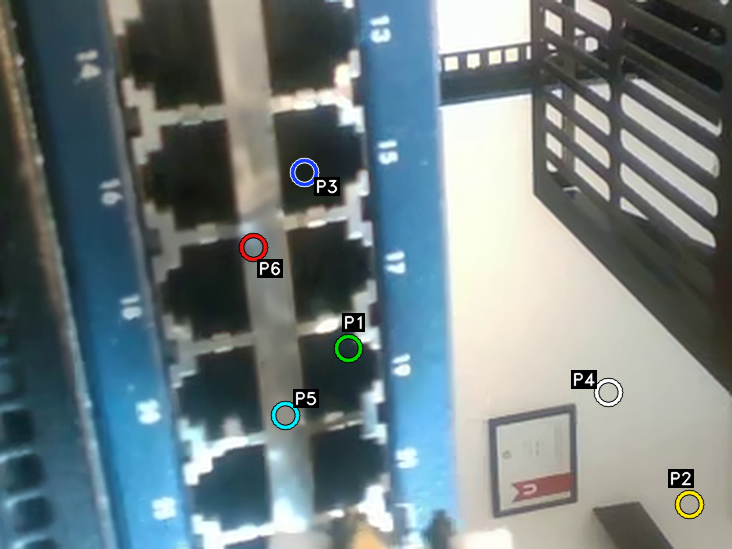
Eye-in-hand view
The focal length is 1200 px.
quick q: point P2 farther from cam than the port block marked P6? Yes
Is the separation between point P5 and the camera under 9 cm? No
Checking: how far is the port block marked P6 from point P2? About 446.7 cm
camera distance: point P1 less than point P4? Yes
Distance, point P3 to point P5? About 3.2 cm
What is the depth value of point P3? About 13.8 cm
